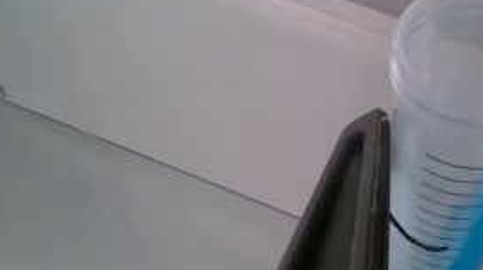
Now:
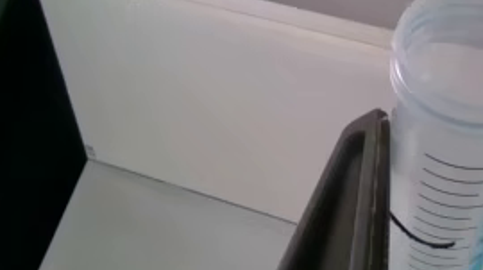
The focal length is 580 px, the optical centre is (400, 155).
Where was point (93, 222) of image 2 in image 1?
[0, 168]
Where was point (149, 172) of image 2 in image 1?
[67, 120]
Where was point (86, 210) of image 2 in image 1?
out of view
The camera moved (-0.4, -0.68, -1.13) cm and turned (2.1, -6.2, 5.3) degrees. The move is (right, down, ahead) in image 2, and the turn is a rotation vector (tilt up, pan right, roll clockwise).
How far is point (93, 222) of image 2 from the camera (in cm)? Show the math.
Match in image 1: (0, 168)
Lens distortion: small
Corrected for the turn = (0, 168) rotated by (-2.1, 6.2, -5.3) degrees = (89, 220)
Parallax in x = 89 - 93 = -4 px, too small to triangulate
Depth ≈ 118.2 cm
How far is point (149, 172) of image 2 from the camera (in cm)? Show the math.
Match in image 1: (67, 120)
Lens distortion: small
Corrected for the turn = (67, 120) rotated by (-2.1, 6.2, -5.3) degrees = (145, 169)
Parallax in x = 145 - 149 = -4 px, too small to triangulate
Depth ≈ 118.2 cm
